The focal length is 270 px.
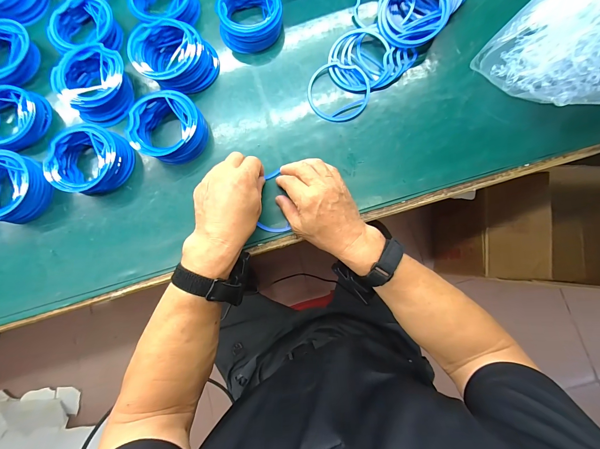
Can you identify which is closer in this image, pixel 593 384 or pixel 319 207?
pixel 319 207

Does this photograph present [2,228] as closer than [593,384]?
Yes

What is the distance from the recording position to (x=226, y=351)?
555 mm

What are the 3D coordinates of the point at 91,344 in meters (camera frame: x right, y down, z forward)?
(-0.835, 0.483, 1.070)

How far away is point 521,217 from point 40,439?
68.87 inches

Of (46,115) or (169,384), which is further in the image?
(46,115)

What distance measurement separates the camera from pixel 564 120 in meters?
0.41

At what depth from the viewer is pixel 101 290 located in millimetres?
379

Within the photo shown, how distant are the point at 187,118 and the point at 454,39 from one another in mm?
430

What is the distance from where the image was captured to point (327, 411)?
9.55 inches

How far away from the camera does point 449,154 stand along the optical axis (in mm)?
392

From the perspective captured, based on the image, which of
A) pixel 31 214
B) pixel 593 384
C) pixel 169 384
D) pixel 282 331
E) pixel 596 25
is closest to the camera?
pixel 169 384

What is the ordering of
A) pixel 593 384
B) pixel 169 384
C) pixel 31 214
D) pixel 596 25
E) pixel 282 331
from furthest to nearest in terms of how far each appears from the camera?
pixel 593 384 > pixel 282 331 > pixel 31 214 > pixel 596 25 > pixel 169 384

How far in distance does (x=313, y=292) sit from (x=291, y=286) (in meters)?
0.10

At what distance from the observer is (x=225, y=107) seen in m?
0.42

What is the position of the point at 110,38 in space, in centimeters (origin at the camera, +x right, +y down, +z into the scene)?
(-30.5, -29.9, 42.9)

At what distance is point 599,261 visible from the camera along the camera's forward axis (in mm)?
1067

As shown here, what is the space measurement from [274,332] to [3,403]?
123.2 cm

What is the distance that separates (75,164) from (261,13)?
38.2 cm

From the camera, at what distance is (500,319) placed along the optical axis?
1241 millimetres

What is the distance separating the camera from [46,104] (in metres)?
0.43

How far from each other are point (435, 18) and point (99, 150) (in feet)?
1.74

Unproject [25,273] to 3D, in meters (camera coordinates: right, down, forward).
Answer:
(-0.395, 0.071, 0.383)
